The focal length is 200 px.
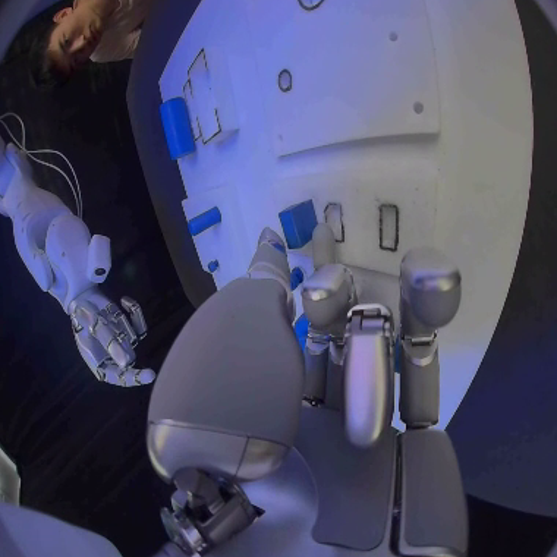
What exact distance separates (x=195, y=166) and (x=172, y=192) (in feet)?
0.530

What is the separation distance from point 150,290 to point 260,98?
3.452 feet

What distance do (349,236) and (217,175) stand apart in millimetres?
167

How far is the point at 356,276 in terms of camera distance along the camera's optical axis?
5.65 inches

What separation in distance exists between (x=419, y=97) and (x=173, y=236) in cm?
54.7

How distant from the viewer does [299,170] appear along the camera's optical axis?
0.140m

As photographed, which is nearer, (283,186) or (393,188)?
(393,188)

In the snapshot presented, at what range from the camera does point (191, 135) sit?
209mm

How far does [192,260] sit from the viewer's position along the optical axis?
44.5cm

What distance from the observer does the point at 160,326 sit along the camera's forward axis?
1.101 m

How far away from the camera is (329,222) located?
133 millimetres

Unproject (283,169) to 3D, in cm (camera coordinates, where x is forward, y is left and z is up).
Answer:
(15.0, -0.3, 6.9)

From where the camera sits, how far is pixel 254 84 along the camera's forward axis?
0.131m

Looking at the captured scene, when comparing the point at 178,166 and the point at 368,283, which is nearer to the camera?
the point at 368,283

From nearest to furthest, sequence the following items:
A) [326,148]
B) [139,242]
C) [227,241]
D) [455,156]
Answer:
[455,156], [326,148], [227,241], [139,242]

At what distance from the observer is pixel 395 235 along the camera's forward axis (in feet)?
0.337

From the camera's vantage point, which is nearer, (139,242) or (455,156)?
(455,156)

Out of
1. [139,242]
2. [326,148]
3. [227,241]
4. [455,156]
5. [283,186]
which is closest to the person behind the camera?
[455,156]

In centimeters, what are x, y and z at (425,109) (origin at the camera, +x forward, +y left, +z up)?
(6.5, -6.8, 6.5)

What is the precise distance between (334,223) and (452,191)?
2.96 inches

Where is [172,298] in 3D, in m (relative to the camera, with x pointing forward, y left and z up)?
(1.082, 0.628, -0.088)

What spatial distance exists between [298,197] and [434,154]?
0.095m

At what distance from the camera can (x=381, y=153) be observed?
0.311 ft
